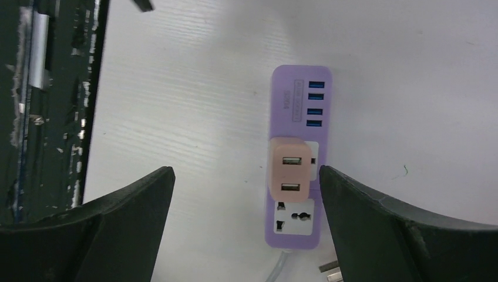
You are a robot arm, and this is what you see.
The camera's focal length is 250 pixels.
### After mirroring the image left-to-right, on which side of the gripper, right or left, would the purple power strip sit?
Left.

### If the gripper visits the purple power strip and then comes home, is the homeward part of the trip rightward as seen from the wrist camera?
No.

